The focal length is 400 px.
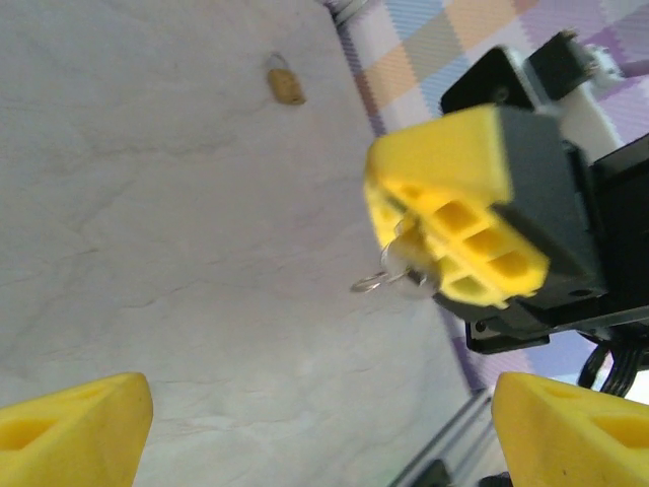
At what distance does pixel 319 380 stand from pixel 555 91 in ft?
1.03

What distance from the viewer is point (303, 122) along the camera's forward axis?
52.9 centimetres

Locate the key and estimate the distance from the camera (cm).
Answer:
(404,272), 12.0 cm

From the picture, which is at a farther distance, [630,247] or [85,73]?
[85,73]

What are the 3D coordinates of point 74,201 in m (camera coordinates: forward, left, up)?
(0.281, 0.174, 0.031)

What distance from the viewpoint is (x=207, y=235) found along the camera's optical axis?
354 mm

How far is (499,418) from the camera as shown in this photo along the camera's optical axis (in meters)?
0.09

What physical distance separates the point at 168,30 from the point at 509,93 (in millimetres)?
369

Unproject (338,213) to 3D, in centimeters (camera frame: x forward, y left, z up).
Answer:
(51.4, -2.5, 4.0)

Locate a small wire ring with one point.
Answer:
[368,285]

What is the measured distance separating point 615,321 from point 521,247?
4.3cm

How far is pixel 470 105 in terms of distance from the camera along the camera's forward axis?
0.626ft

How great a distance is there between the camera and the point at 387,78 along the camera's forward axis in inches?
29.12

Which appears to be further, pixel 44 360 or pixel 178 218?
pixel 178 218

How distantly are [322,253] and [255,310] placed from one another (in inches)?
5.06

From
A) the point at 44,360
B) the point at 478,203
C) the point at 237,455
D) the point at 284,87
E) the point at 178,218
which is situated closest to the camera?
the point at 478,203

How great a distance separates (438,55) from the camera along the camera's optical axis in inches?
26.62

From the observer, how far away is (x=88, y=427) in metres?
0.07

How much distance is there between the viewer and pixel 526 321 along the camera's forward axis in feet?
0.43
